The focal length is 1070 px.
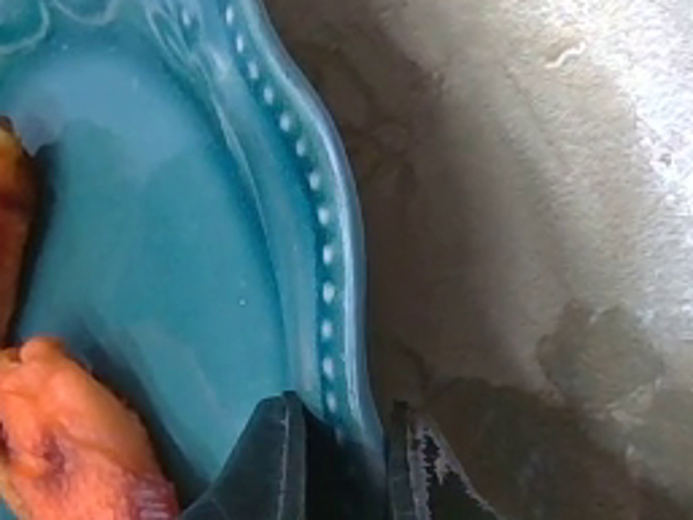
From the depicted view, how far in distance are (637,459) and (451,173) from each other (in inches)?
1.97

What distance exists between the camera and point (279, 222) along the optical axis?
0.483ft

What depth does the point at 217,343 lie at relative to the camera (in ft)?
0.584

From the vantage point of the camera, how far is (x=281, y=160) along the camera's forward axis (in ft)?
0.474

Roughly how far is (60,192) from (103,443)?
0.180ft

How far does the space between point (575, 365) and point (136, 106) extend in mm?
93

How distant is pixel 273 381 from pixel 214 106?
0.044 meters

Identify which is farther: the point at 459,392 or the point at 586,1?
the point at 459,392

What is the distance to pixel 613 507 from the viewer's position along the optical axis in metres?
0.146

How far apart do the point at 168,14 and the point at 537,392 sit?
81 millimetres

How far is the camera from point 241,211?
0.172 metres

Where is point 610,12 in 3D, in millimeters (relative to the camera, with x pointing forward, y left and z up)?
(139, -34, 32)

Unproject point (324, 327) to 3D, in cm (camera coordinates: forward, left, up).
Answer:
(13.9, 0.3, -0.9)

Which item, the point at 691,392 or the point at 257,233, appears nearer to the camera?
the point at 691,392

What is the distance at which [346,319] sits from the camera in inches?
5.31

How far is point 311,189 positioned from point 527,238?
1.31 inches

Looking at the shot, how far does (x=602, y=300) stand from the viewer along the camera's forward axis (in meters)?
0.144

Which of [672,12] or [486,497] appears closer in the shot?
[672,12]

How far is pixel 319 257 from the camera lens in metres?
0.139

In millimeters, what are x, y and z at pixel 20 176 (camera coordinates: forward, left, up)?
(210, 64, 16)

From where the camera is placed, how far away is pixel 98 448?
7.25 inches
